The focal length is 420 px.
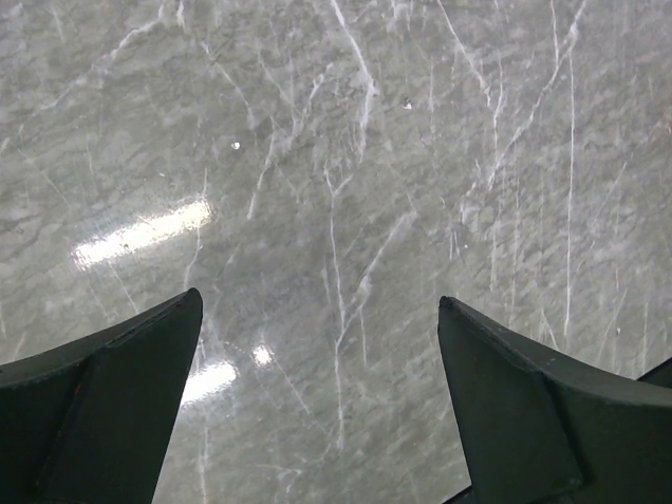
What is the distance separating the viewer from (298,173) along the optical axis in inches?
15.38

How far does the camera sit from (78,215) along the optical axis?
34.0cm

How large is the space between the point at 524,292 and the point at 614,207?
16.3 centimetres

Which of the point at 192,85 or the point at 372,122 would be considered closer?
the point at 192,85

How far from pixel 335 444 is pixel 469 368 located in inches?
13.38

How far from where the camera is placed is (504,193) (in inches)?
17.94

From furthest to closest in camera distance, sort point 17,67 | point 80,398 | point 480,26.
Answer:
point 480,26 → point 17,67 → point 80,398

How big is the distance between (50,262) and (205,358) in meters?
0.151

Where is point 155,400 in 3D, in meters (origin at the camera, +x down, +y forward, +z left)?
(0.041, 0.113, 0.050)

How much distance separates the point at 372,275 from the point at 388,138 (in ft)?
0.450

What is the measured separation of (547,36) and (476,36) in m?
0.095

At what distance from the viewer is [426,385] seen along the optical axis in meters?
0.438

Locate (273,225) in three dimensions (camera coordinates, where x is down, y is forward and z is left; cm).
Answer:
(-2.5, 38.6, 5.9)

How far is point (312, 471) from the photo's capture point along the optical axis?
1.334ft

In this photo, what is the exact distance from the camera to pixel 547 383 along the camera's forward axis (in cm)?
7.7

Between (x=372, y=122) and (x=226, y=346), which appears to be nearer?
(x=226, y=346)

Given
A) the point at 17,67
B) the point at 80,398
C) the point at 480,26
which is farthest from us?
the point at 480,26

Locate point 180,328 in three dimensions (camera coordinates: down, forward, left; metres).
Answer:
(0.024, 0.129, 0.049)

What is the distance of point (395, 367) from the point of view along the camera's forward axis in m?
0.427

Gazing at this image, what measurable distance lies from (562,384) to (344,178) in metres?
0.345

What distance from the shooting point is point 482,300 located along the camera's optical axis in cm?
45.3

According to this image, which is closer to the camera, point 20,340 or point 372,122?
point 20,340

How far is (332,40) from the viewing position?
395mm
